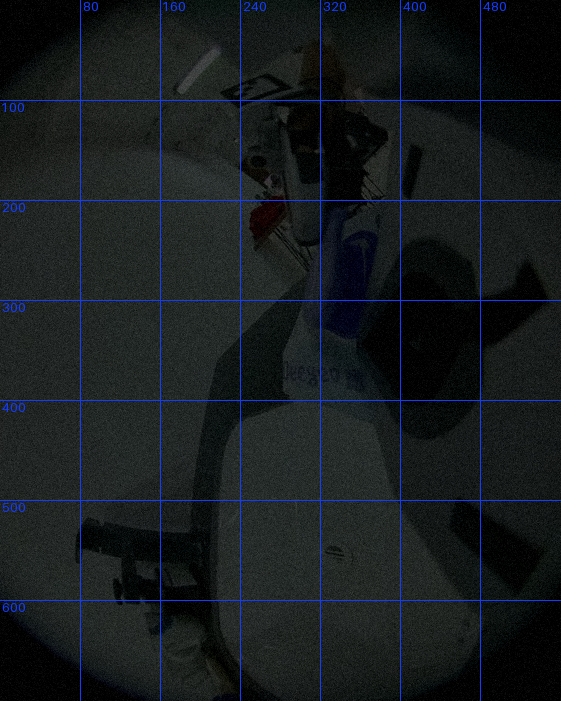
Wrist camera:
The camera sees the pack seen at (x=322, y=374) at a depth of 11.5cm.
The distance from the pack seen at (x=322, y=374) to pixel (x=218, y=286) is 59.4cm.
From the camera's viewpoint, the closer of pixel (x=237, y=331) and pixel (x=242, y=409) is pixel (x=242, y=409).
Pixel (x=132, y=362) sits 27.4cm from the camera.
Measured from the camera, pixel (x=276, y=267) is 110.0cm away.
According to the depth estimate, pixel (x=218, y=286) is 58.3cm from the camera.
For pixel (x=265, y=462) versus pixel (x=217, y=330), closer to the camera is pixel (x=265, y=462).
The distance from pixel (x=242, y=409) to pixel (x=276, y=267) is 109.6cm.
